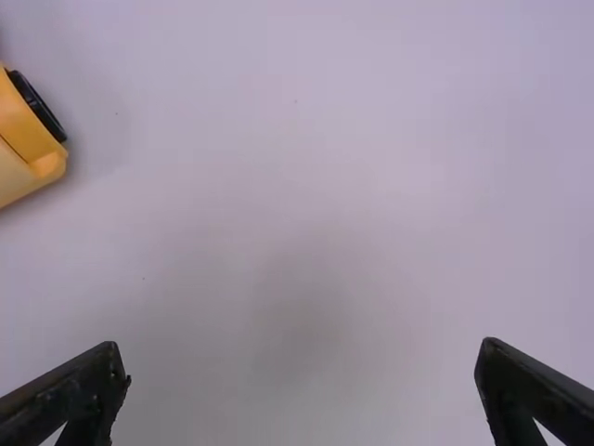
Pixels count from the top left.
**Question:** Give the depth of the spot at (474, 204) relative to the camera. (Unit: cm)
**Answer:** 20.0

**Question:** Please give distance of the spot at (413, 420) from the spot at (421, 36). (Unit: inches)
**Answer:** 7.9

